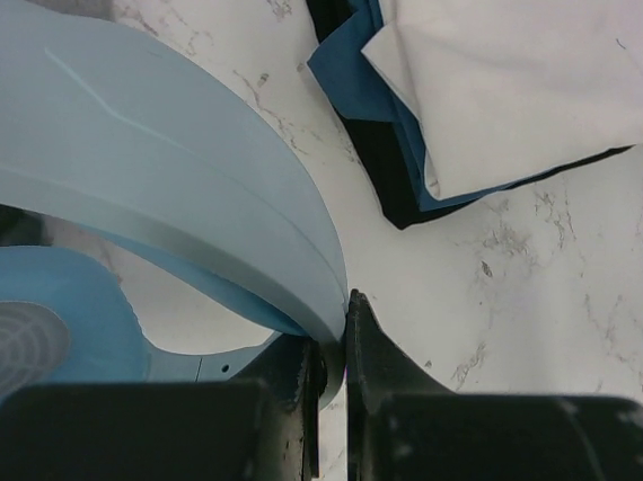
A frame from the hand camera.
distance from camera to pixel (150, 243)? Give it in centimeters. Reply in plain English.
From the lens, pixel (150, 243) is about 7.4 cm away.
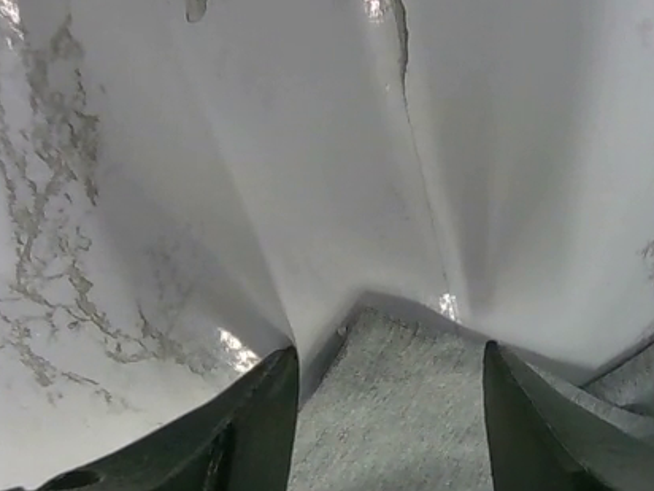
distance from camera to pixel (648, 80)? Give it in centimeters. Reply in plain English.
From the lens, pixel (648, 80) is about 12.5 cm away.
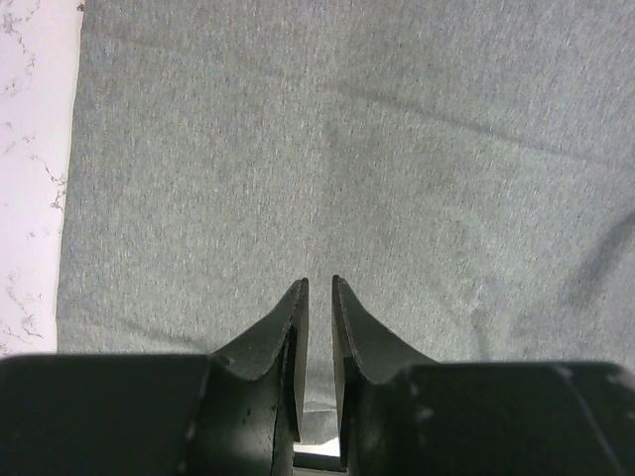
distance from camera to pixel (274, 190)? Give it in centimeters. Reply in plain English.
From the lens, pixel (274, 190) is about 28.5 cm away.
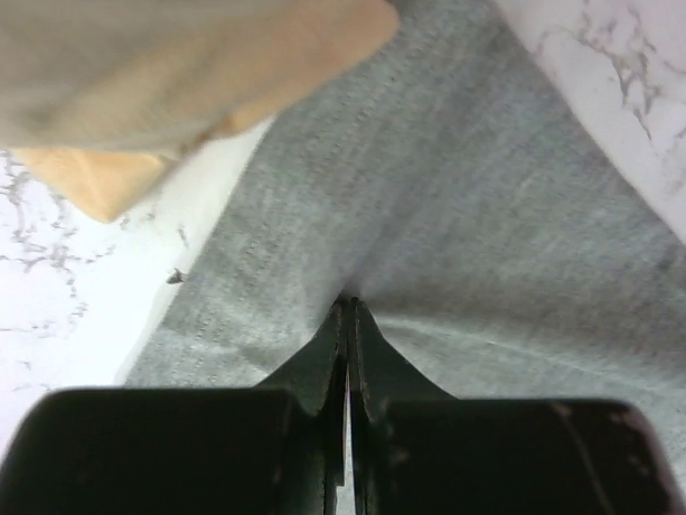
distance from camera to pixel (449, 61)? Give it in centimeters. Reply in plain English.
From the lens, pixel (449, 61) is about 11.7 cm away.
